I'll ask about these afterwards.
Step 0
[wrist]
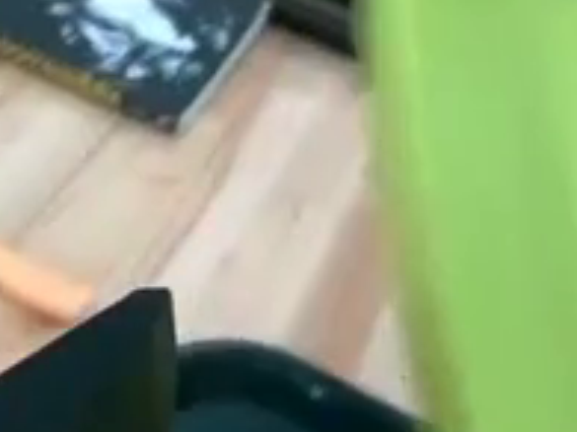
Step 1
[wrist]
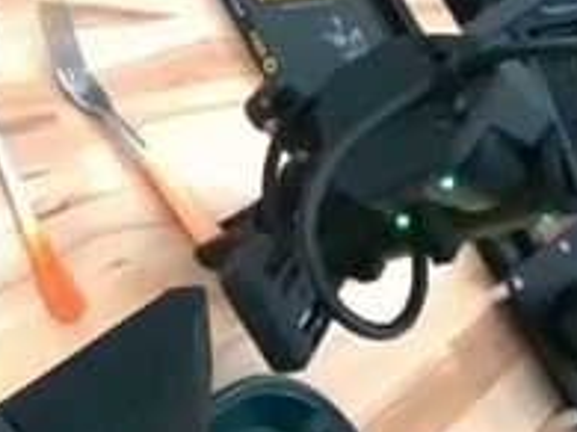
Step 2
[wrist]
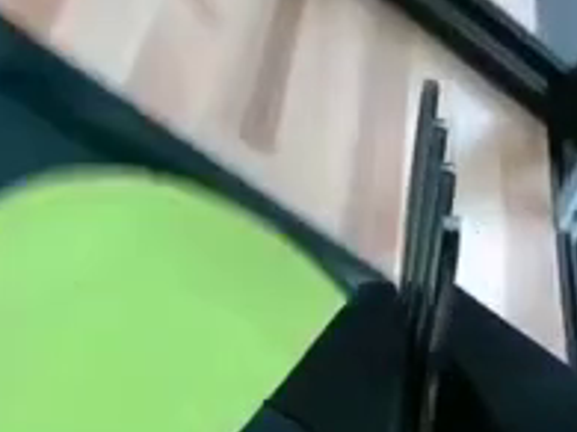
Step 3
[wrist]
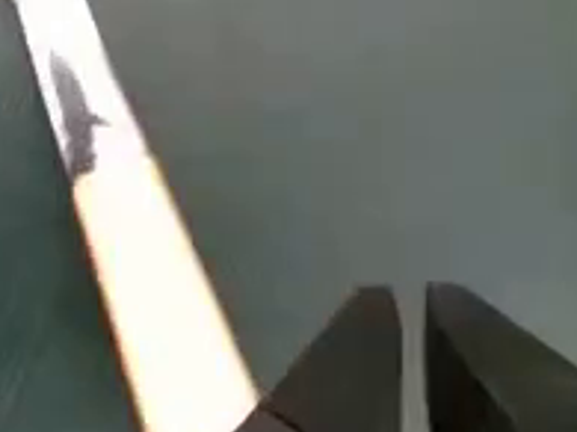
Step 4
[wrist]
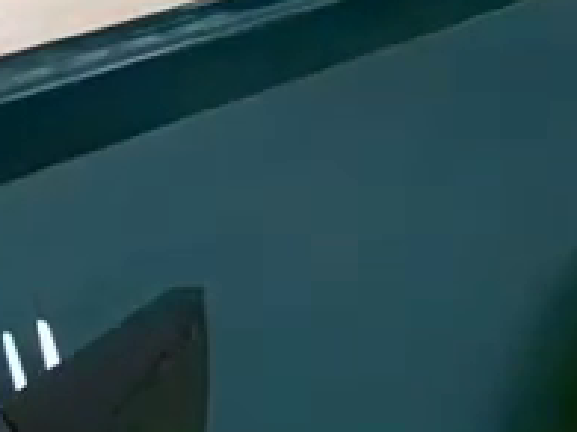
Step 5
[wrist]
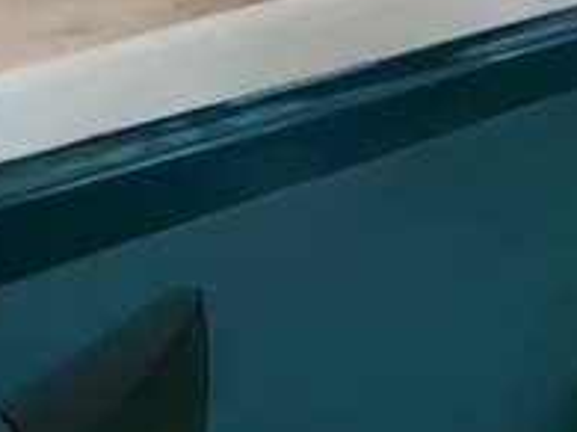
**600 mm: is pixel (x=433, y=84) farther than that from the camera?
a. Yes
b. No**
b

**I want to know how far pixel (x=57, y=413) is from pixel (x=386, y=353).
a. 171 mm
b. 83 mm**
a

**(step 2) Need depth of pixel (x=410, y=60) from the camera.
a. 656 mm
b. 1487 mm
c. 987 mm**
a

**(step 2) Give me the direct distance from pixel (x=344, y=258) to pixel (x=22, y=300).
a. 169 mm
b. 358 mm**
a

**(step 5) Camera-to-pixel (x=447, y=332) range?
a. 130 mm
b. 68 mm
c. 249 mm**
c

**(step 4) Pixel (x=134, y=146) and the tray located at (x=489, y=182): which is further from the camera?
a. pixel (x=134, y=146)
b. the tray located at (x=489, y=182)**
b

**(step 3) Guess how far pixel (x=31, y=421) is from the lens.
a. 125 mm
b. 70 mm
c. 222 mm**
a

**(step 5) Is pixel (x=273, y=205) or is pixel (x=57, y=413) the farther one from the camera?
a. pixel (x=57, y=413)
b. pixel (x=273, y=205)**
b

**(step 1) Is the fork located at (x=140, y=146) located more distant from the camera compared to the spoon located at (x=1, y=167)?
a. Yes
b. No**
a

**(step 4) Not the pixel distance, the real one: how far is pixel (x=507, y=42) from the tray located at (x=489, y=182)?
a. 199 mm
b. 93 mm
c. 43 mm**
c

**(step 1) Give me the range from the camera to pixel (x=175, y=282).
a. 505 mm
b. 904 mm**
a

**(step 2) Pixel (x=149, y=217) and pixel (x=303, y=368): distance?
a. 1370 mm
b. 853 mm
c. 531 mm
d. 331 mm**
d

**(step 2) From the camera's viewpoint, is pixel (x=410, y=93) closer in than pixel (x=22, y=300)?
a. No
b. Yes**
a

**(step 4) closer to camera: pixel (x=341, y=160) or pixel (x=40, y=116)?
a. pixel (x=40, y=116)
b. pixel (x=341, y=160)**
a

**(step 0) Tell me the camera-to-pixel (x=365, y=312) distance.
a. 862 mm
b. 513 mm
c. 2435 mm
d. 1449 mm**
b

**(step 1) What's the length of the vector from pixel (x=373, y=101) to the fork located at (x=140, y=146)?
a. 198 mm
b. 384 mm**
a

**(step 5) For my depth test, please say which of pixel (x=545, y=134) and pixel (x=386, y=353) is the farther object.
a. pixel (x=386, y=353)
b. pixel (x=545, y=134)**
b

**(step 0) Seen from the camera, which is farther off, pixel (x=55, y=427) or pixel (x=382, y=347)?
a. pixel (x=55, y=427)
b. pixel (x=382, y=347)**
b

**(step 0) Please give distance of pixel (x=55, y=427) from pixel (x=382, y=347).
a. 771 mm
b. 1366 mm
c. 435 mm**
c

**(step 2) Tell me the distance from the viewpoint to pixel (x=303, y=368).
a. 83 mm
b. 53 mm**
a

